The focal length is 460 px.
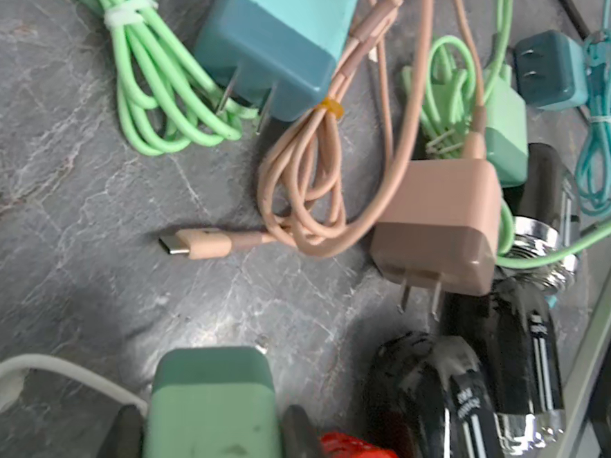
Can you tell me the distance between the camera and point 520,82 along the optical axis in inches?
12.69

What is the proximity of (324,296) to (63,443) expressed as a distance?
0.101m

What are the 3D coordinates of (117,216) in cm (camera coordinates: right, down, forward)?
(-5.3, -0.3, 12.4)

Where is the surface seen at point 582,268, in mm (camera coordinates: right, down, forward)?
(187, 22, 373)

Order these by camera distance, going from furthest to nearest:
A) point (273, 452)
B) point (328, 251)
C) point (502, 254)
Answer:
1. point (502, 254)
2. point (328, 251)
3. point (273, 452)

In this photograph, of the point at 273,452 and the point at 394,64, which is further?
the point at 394,64

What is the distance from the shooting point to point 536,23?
1.174 ft

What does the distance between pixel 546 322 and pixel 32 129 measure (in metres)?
0.230

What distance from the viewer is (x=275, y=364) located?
0.165 m

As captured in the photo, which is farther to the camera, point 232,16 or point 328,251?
point 328,251

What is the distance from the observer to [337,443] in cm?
17.2

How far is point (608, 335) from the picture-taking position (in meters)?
0.379

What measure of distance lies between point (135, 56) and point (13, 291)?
0.215 ft

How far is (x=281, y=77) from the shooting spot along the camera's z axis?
0.430 feet

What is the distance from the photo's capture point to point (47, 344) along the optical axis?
0.361ft

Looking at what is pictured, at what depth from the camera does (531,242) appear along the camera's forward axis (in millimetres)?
251

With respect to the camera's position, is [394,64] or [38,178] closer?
[38,178]

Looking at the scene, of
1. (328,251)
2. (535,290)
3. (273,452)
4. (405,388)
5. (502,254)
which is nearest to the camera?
(273,452)

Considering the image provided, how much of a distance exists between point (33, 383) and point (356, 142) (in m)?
0.147

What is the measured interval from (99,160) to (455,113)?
6.29 inches

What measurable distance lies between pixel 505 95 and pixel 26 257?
0.229 metres

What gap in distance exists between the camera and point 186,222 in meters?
0.141

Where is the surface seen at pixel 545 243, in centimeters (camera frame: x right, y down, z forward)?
(11.1, 0.4, 25.1)
